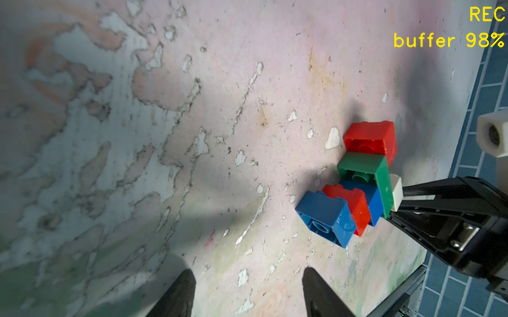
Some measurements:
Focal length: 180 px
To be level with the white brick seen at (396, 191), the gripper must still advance 7.5 centimeters.
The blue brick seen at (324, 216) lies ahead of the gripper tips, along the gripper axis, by 3.5 centimeters.
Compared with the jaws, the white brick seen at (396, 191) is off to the right.
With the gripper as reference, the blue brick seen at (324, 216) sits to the right.
